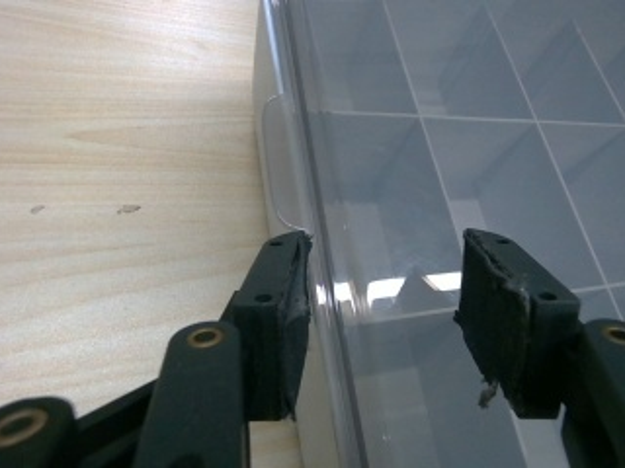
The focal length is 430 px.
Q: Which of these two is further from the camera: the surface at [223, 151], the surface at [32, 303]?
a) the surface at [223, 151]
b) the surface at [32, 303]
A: a
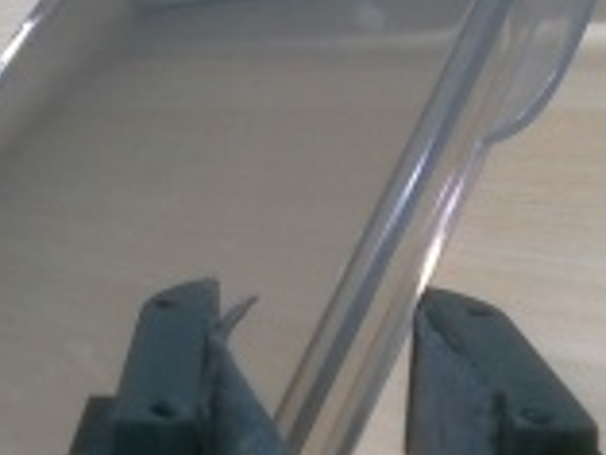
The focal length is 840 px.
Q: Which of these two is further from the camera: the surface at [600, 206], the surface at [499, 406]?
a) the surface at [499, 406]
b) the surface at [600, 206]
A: b
